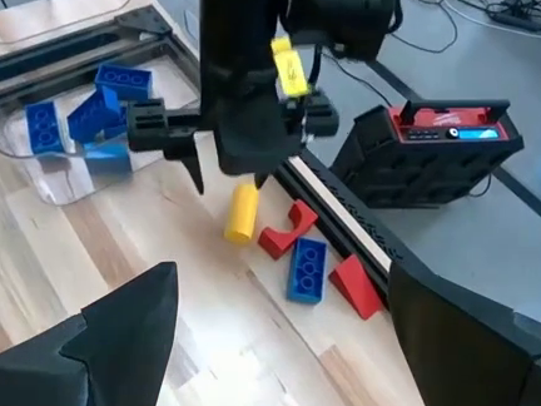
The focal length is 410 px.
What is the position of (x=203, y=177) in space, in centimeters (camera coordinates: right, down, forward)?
(-7.9, -3.0, 47.3)

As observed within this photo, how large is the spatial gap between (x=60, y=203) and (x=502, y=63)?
7.795 ft

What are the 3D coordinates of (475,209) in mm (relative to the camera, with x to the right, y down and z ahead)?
(804, 28, 1644)

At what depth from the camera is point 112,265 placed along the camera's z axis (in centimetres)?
40.0

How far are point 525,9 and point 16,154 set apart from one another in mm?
2842

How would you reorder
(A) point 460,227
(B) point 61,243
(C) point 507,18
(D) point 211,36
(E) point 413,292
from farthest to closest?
(C) point 507,18 > (A) point 460,227 > (B) point 61,243 > (D) point 211,36 > (E) point 413,292

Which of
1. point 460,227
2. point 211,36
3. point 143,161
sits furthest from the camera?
point 460,227

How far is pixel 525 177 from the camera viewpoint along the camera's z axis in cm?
179.1

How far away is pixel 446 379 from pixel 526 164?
2068 millimetres

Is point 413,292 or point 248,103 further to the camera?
point 248,103

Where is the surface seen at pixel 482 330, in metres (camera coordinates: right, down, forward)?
(0.036, 0.022, 0.071)

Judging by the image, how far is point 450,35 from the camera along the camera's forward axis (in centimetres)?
220.8

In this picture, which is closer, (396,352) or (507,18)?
(396,352)

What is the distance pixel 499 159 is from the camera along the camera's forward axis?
136.9 cm

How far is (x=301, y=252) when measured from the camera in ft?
1.42

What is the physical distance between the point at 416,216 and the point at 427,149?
0.40 metres

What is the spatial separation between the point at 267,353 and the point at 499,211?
61.87 inches

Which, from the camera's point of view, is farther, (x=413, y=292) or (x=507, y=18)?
(x=507, y=18)

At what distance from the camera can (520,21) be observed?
2.36 meters

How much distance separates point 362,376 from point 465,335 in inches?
14.08

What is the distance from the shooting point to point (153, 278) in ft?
0.29

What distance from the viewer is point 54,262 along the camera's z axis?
38.8 cm

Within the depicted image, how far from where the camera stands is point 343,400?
0.38m
